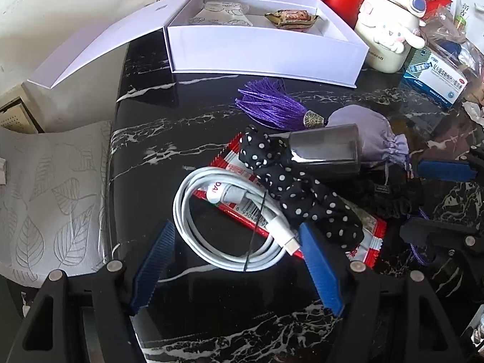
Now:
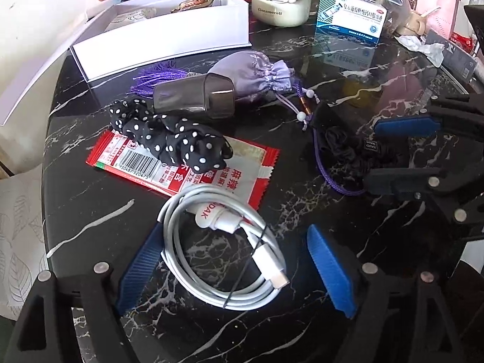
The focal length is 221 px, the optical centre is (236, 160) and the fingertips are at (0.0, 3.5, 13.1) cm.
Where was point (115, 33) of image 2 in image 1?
[221, 30]
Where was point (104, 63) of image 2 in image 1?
[199, 59]
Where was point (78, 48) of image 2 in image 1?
[172, 33]
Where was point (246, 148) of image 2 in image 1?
[365, 217]
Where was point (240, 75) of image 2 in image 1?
[372, 140]
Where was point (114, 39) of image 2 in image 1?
[219, 36]
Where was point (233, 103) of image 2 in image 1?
[359, 166]
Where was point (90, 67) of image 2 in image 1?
[180, 57]
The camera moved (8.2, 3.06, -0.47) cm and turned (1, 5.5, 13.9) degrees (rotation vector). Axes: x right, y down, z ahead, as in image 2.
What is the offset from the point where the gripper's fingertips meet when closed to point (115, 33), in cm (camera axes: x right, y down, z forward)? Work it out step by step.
In image 1: (221, 30)
Lens distortion: too large to triangulate
Estimated depth ≈ 19.8 cm
Right of the camera ≈ -14.3 cm
Down from the camera ≈ -14.9 cm
From the fingertips = (right, down, depth) - fingertips = (-14.3, -14.9, 19.8) - (0.0, 3.5, 13.1) = (-14.3, -18.4, 6.7) cm
Between the fingers? no
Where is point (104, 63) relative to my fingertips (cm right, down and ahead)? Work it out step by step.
In image 1: (199, 59)
Lens distortion: too large to triangulate
Estimated depth ≈ 22.4 cm
Right of the camera ≈ -16.9 cm
Down from the camera ≈ -12.3 cm
From the fingertips = (right, down, depth) - fingertips = (-16.9, -12.3, 22.4) - (0.0, 3.5, 13.1) = (-16.9, -15.8, 9.3) cm
Between the fingers? no
